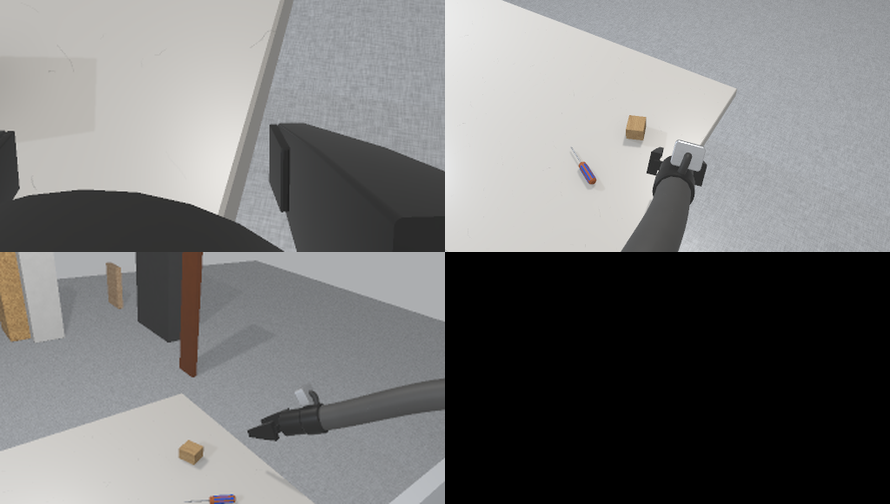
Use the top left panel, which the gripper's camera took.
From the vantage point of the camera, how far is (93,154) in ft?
0.860

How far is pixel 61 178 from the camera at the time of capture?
255mm

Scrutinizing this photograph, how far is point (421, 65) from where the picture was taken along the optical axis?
1.330m

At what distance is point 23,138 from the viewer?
0.271 metres

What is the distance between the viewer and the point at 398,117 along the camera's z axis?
1.239 meters

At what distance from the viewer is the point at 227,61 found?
294 millimetres
